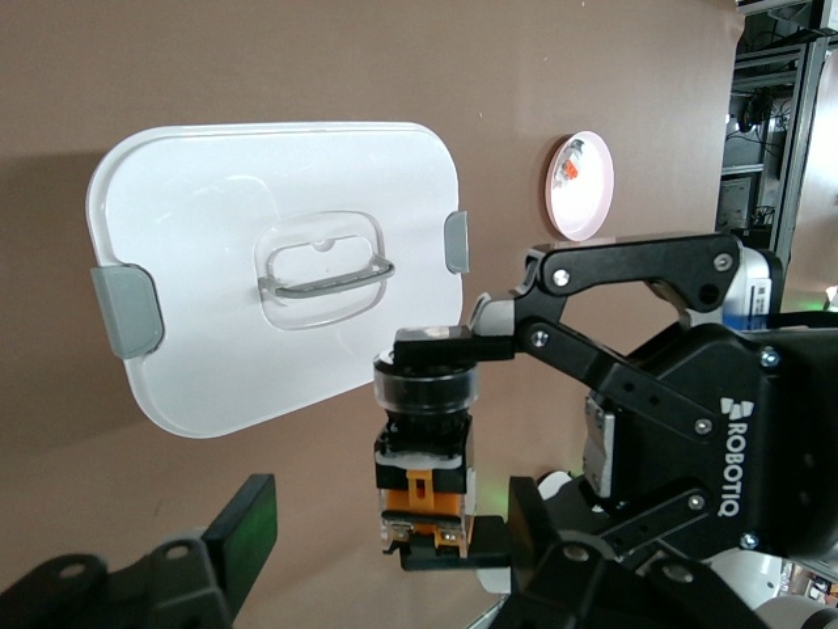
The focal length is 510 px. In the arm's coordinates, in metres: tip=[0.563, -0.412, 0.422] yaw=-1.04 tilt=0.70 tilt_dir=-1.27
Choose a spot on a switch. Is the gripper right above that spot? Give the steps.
Switch: pixel (422, 447)
Spot straight below the gripper: (381, 505)
Gap right in the picture ~ 0.010 m
Gap up in the picture ~ 0.021 m
Picture right, in the arm's axes = (cos(yaw), sin(yaw)) = (cos(-1.04), sin(-1.04)) = (0.506, -0.862)
Picture up, in the arm's axes = (-sin(yaw), cos(yaw)) = (0.862, 0.506)
Move = gap right * picture right + gap up * picture up = 0.010 * (0.506, -0.862) + 0.021 * (0.862, 0.506) = (0.023, 0.002) m
New position = tip + move = (0.563, -0.412) + (0.023, 0.002) = (0.586, -0.410) m
Length of the move = sqrt(0.023**2 + 0.002**2) = 0.023 m
Lined up (within 0.02 m)? 0.023 >= 0.02, so no
